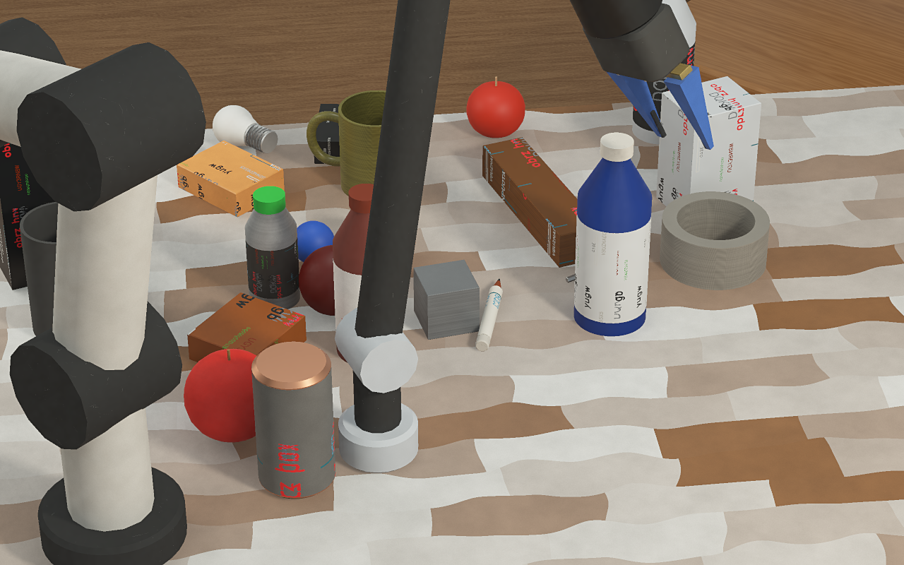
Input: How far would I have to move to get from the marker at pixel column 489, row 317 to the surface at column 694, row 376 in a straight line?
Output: 0.7 feet
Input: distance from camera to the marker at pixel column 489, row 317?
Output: 6.9 feet
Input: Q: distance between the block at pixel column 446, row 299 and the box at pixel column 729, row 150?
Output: 1.2 feet
